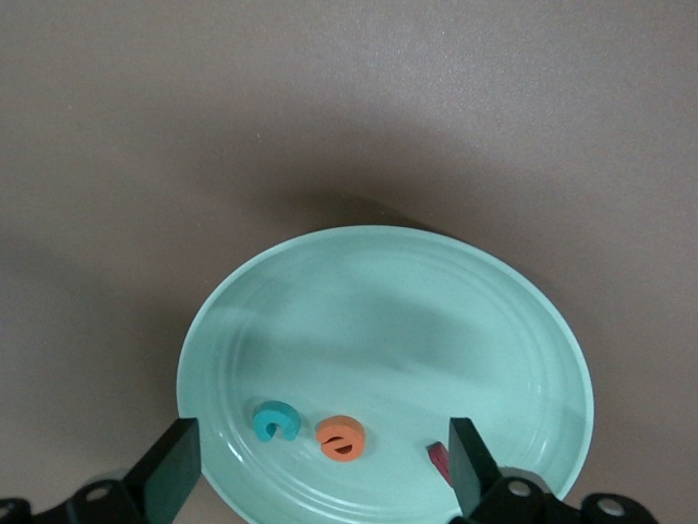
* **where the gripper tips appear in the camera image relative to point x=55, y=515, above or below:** Above.
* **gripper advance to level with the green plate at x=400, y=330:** 0.048 m.
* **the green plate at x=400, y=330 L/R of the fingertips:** Right.
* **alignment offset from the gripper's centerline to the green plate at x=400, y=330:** Right by 0.034 m, then up by 0.027 m.
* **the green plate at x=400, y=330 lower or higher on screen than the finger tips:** Higher.
